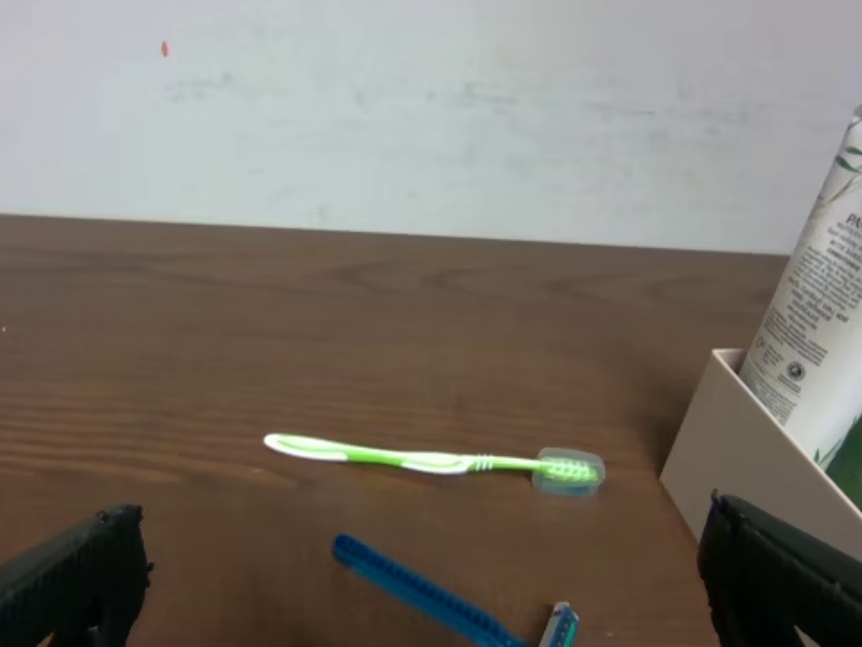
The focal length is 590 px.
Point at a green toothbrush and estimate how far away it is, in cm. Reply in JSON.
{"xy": [570, 473], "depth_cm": 31.4}
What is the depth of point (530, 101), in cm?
54.9
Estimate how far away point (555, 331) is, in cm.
47.3
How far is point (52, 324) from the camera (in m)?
0.437
